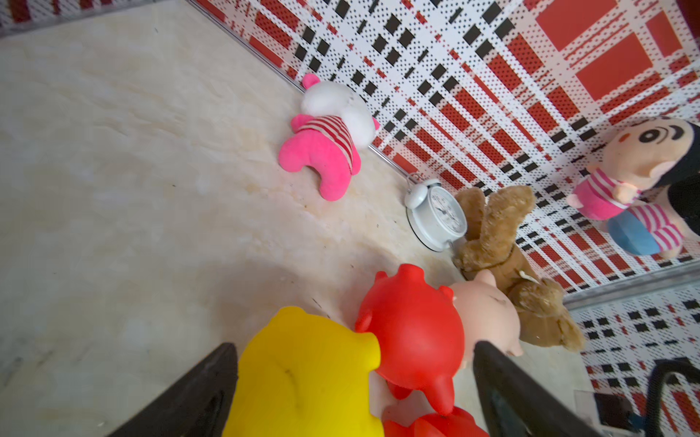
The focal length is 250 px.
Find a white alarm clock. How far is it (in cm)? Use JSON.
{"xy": [434, 210], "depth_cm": 43.6}
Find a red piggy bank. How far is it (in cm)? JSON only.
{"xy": [409, 313], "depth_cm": 23.8}
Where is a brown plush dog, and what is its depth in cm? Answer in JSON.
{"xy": [489, 251], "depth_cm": 43.1}
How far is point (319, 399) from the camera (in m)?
0.148
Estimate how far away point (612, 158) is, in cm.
41.9
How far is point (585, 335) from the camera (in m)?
0.716
